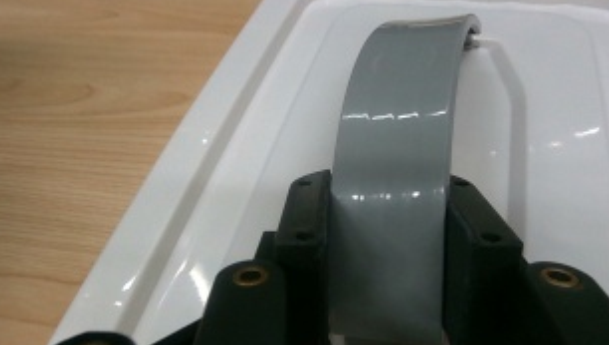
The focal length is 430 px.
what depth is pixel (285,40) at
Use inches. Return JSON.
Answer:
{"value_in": 8.7}
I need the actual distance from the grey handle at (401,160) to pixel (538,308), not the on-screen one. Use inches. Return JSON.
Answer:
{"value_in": 1.7}
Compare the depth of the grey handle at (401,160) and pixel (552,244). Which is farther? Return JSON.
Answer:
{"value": "pixel (552,244)"}
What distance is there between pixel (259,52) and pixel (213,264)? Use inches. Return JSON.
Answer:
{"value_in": 4.3}
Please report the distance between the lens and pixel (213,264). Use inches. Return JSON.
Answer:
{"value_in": 5.8}
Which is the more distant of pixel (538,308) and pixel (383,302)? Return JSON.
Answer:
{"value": "pixel (383,302)"}
